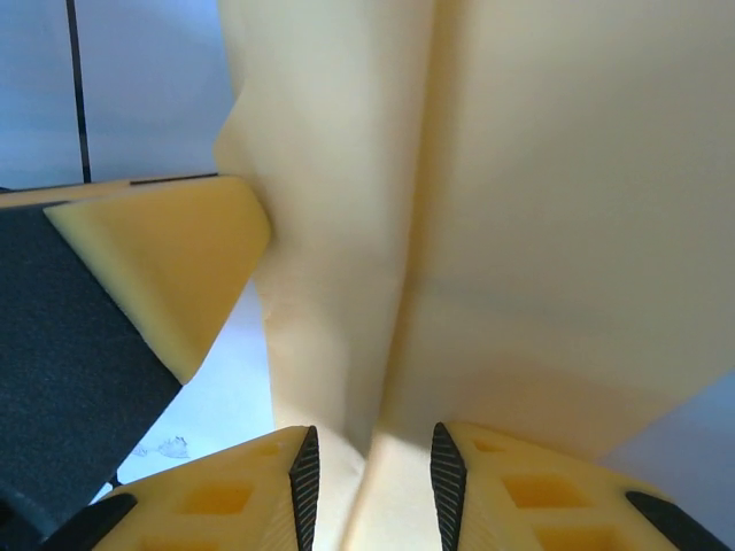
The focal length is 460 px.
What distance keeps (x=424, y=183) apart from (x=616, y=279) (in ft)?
0.113

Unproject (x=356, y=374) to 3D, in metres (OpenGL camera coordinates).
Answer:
(-0.002, -0.020, -0.095)

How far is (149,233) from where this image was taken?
0.075 meters

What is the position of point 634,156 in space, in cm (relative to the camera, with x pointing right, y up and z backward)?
(3.9, 1.8, -6.6)

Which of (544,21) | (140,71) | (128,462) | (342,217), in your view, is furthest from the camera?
(128,462)

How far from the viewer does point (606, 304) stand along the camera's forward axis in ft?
0.235

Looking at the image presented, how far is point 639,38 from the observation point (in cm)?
6.3

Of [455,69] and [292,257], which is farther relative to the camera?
[292,257]

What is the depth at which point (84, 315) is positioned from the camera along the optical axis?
2.74 inches

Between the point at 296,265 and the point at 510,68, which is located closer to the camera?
the point at 510,68

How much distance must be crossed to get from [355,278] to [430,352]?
20mm

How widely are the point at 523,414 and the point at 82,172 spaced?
5.51 inches

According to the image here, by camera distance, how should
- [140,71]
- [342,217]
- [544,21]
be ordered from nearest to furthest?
1. [544,21]
2. [342,217]
3. [140,71]

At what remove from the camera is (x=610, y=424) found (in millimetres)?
76

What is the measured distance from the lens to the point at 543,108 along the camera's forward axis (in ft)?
0.228

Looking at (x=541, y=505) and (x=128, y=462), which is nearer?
(x=541, y=505)

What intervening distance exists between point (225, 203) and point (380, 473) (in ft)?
0.229

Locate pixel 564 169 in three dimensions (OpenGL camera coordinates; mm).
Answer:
(31, 17, -70)

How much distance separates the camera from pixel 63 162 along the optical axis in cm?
14.1

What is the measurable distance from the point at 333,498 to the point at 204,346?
5.9 cm

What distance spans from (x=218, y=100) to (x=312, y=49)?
0.109 feet

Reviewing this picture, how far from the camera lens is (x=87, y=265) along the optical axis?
7.0cm

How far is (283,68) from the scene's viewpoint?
0.087 metres
